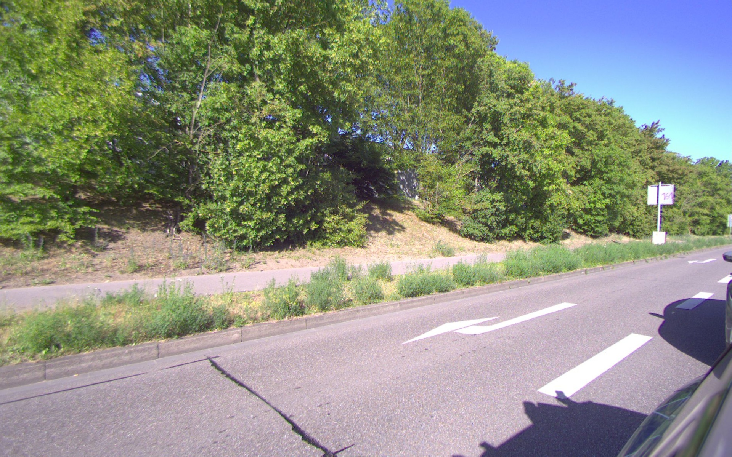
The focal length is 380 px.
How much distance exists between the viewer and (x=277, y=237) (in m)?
11.0

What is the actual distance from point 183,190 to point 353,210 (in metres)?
5.61

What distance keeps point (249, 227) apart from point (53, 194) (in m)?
4.64

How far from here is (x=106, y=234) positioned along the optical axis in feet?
30.7

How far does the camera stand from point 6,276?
685 cm

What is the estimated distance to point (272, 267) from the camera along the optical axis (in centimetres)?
988

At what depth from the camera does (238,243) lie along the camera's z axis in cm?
1034

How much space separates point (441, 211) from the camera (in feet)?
60.3

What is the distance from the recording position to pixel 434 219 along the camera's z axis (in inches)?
727

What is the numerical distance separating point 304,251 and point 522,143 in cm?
1100

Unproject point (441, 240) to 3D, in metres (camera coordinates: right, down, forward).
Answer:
(3.31, 0.65, 15.51)

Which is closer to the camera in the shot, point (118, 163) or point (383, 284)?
point (383, 284)

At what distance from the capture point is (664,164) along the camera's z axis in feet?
124

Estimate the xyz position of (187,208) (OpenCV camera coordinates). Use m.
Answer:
(-5.12, -0.45, 11.14)

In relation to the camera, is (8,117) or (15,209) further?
(15,209)

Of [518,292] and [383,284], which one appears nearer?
[383,284]

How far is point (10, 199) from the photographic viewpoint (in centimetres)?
826

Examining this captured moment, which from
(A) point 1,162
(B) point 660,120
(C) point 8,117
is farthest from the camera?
(B) point 660,120

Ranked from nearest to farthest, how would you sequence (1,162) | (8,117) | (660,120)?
(8,117) → (1,162) → (660,120)

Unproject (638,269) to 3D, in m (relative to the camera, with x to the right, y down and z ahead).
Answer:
(10.18, 1.62, 13.91)

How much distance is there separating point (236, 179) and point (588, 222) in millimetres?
27802

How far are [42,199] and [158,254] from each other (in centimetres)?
363

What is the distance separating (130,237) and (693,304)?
1259 cm
